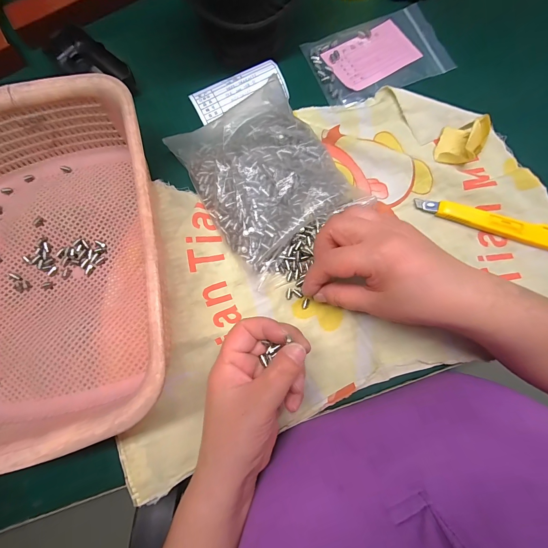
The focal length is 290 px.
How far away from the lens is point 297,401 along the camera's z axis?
0.210m

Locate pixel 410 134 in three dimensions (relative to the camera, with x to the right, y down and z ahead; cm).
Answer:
(14.8, -15.1, 31.5)

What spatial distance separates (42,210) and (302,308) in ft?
0.925

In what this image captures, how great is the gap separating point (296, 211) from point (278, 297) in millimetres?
89

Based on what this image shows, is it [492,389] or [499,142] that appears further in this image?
[499,142]

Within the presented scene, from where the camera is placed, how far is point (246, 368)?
222 millimetres

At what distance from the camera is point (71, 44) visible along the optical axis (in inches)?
13.87

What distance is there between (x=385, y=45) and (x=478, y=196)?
0.705 feet

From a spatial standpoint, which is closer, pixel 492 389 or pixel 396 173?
pixel 492 389

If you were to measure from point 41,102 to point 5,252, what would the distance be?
150 mm

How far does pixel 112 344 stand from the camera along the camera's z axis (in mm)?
257

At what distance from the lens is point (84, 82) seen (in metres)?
0.253

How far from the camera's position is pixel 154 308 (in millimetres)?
197

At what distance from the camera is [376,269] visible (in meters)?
0.204

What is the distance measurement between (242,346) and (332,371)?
0.090 meters

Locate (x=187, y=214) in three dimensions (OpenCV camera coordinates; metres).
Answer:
(-0.089, -0.061, 0.300)

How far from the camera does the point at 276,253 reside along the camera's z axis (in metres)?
0.280

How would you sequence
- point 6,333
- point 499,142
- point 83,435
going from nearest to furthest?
point 83,435 → point 6,333 → point 499,142

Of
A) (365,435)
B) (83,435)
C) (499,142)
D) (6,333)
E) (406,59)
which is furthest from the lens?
(406,59)

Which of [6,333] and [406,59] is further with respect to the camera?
[406,59]

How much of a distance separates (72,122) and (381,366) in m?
0.369

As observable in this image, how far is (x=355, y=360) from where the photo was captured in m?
0.259

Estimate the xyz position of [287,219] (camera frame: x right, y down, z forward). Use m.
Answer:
(0.013, -0.054, 0.289)
